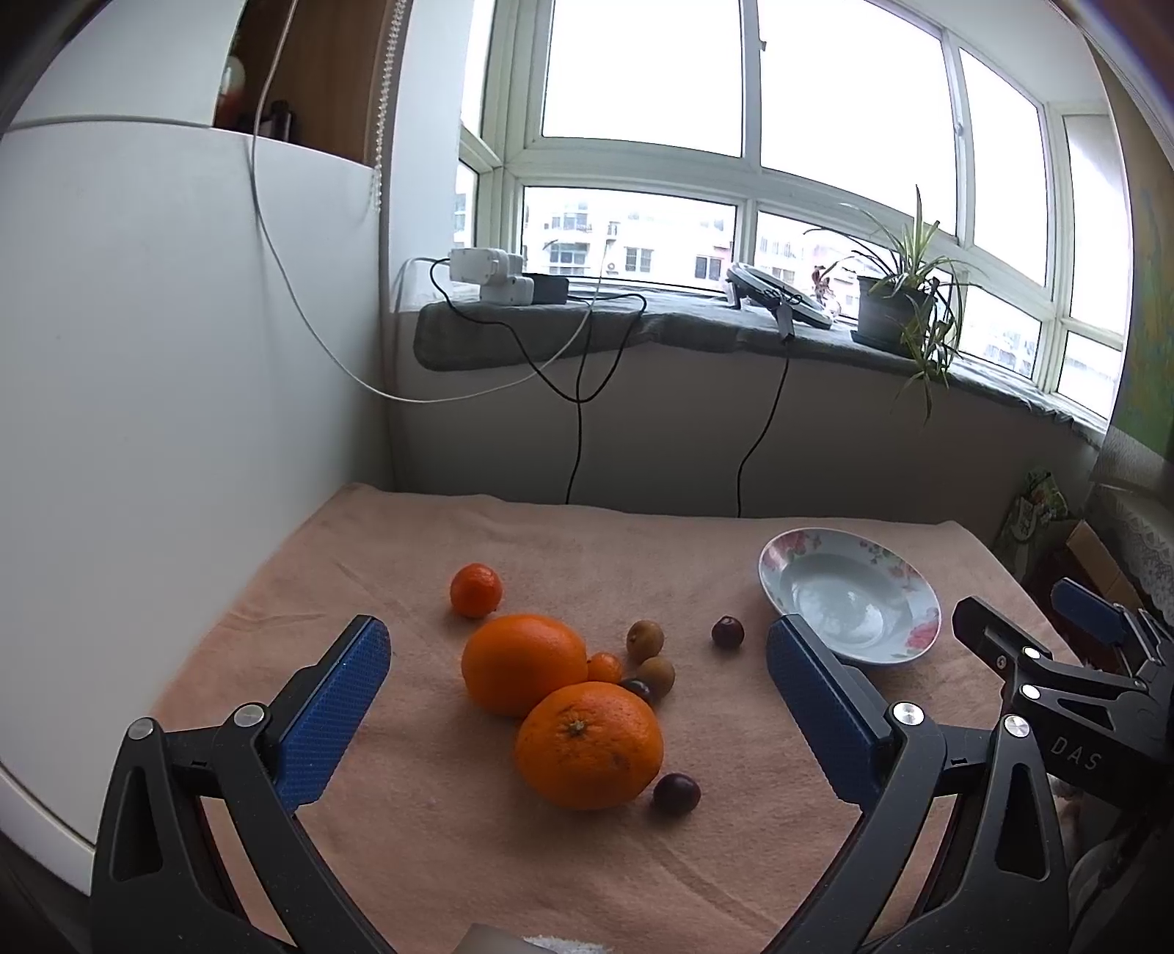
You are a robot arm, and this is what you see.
<question>If the small orange fruit at (475, 591) stays put, which way does the white floral plate at (874, 610) go to reach it, right or left?</question>
<answer>left</answer>
<question>Is the small orange fruit at (475, 591) less than 7 cm wide?</question>
<answer>yes</answer>
